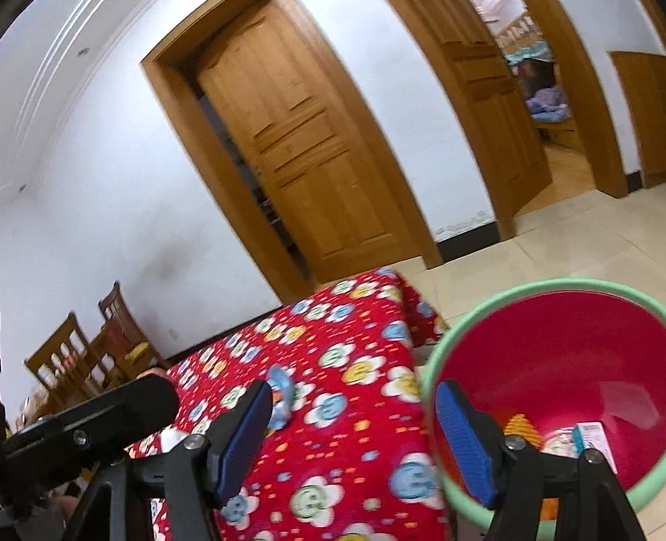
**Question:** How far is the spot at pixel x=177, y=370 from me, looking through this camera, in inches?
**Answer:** Maybe 20.8 in.

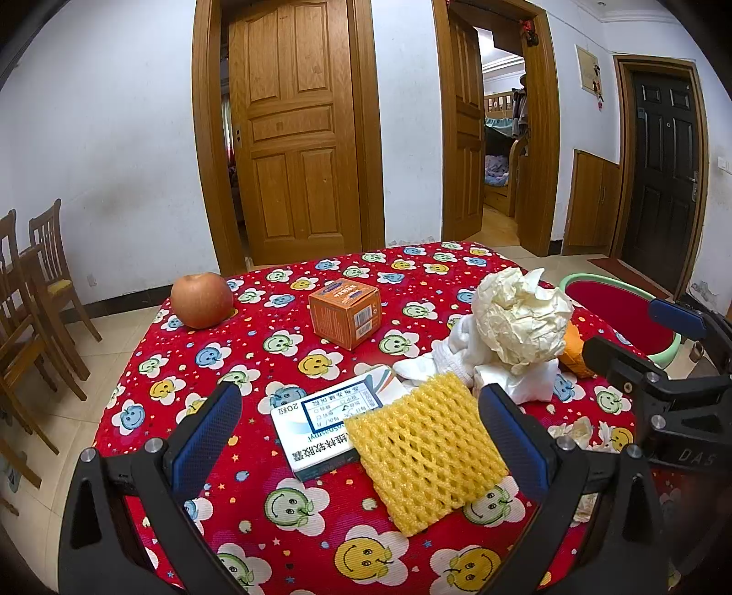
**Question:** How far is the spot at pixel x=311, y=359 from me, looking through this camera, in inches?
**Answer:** Maybe 9.5 in.

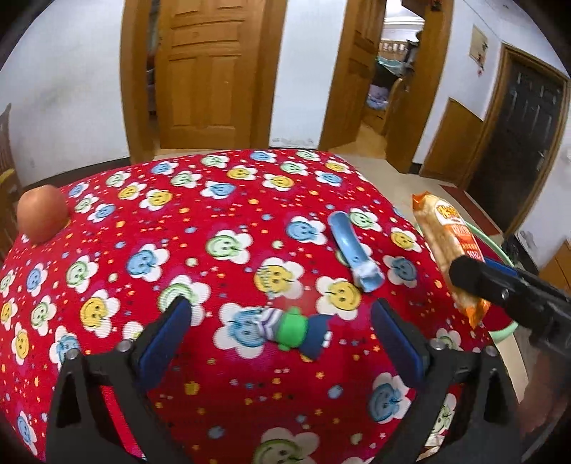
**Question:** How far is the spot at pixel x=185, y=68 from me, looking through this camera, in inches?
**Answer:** Maybe 43.5 in.

